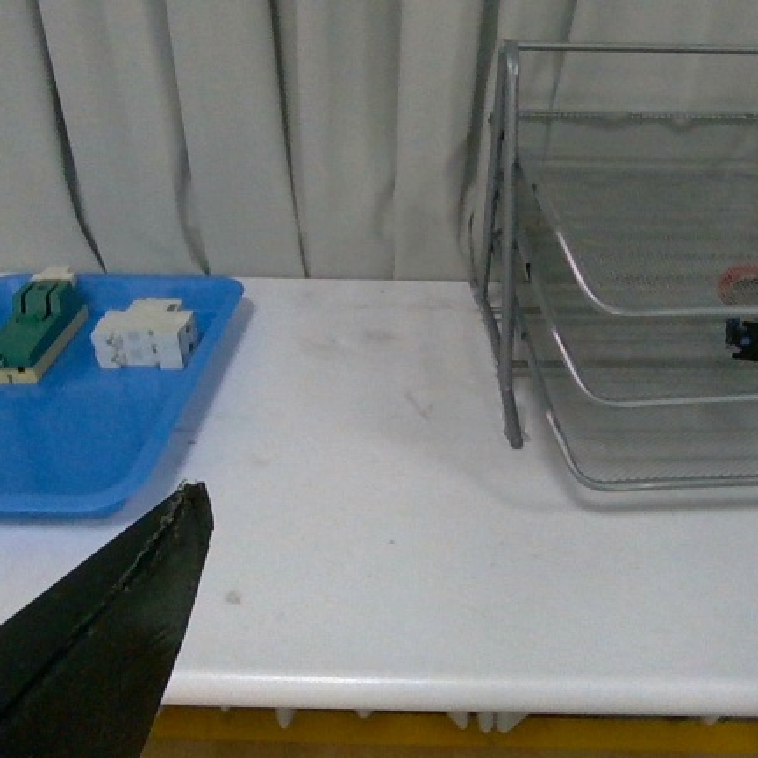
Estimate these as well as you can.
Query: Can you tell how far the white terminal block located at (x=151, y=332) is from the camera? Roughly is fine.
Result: 0.57 meters
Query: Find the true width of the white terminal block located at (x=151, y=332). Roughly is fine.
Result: 0.08 meters
